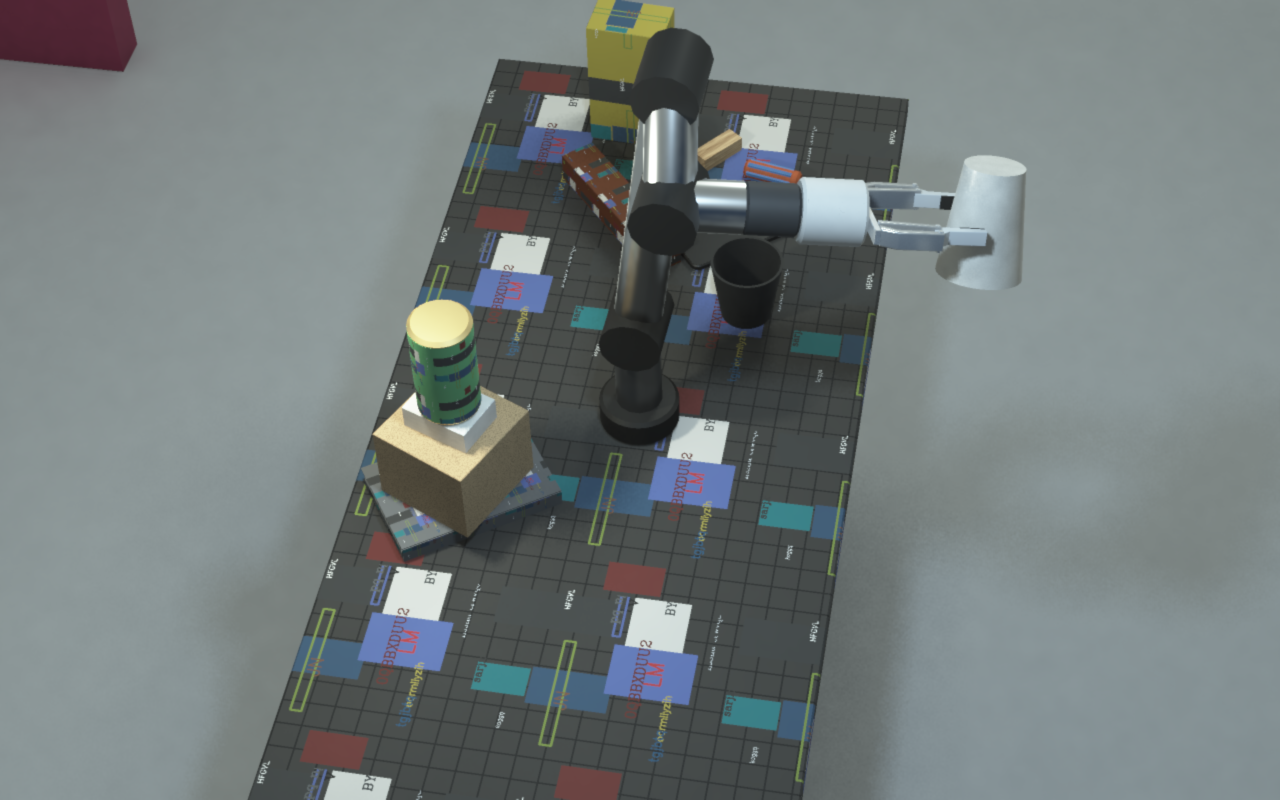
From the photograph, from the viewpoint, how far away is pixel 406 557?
240.6cm

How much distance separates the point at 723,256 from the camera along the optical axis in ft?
8.56

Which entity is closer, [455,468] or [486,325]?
[455,468]

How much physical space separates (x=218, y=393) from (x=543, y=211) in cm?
86.1

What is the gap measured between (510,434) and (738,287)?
338 millimetres

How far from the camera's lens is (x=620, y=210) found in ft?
8.86

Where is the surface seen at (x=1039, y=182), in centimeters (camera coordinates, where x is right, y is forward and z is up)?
(63.7, 368.3, 34.7)

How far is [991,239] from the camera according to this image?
2188 millimetres

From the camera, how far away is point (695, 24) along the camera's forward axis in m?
3.97

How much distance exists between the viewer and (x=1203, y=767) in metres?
2.95

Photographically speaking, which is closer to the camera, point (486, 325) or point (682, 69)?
point (682, 69)

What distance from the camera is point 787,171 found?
2762mm

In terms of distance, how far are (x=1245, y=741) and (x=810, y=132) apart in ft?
3.17

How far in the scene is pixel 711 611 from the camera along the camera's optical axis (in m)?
2.36

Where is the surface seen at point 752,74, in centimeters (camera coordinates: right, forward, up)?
(18.9, 387.6, 54.7)

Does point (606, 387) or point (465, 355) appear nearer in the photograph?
point (465, 355)

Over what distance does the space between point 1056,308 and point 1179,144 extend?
17.23 inches
